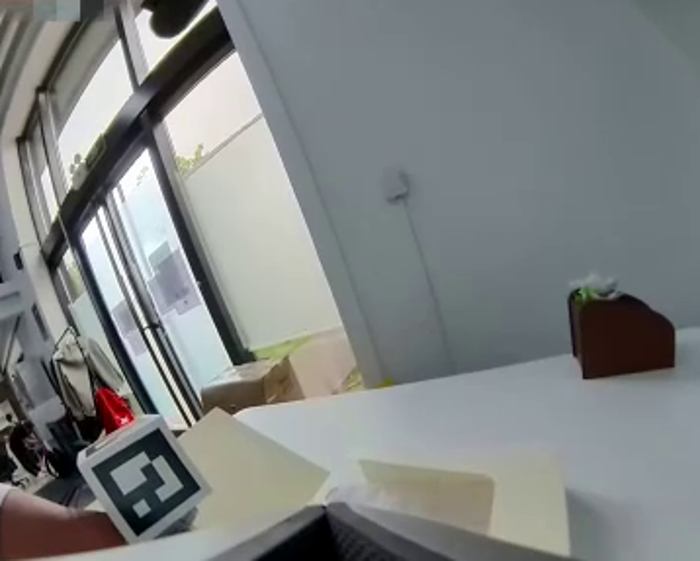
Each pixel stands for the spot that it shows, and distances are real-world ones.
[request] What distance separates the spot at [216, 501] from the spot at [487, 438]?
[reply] 378 millimeters.
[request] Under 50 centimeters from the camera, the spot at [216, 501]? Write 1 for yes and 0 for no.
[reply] 1
